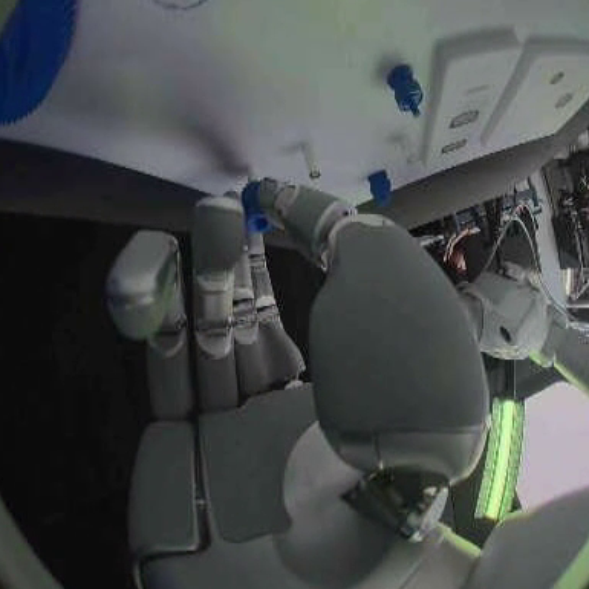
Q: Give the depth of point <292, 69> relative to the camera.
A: 2.6 inches.
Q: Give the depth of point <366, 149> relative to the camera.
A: 5.4 inches.
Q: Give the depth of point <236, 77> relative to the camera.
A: 2.5 inches.
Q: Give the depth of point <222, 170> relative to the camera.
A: 4.8 inches.
